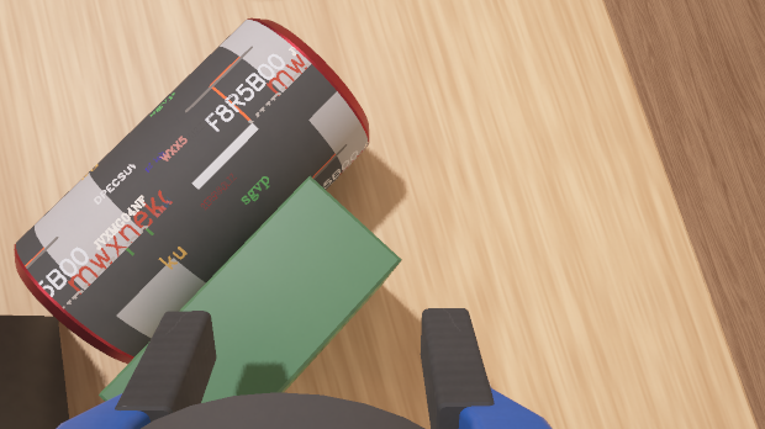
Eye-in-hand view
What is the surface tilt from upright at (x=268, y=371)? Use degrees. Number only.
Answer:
90
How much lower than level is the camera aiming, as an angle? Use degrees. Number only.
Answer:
80
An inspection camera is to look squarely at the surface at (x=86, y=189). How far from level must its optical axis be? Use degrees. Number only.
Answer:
50
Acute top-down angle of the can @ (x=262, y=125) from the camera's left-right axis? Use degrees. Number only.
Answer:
48
